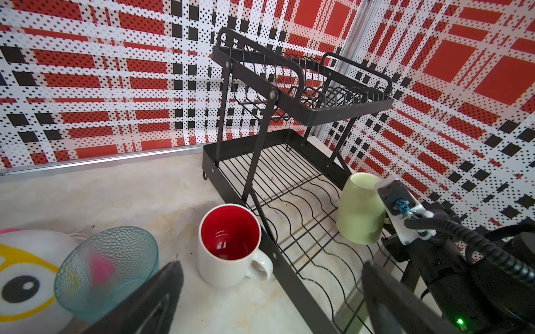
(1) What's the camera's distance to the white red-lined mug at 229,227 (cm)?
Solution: 30.6 centimetres
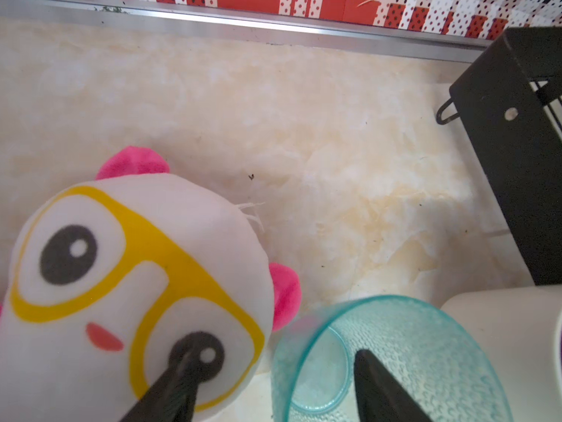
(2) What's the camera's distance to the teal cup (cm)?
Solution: 10.6 centimetres
